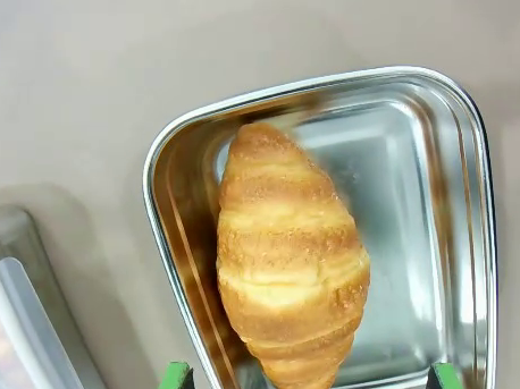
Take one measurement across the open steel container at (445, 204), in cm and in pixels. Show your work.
Actual span: about 13.1 cm
Edge pixels: (178, 306), (495, 244)
Span in the image = sqrt((495 - 178)^2 + (306 - 244)^2) = 323 px
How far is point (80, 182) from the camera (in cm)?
20.2
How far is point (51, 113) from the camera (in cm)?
18.8
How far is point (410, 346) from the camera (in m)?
0.230
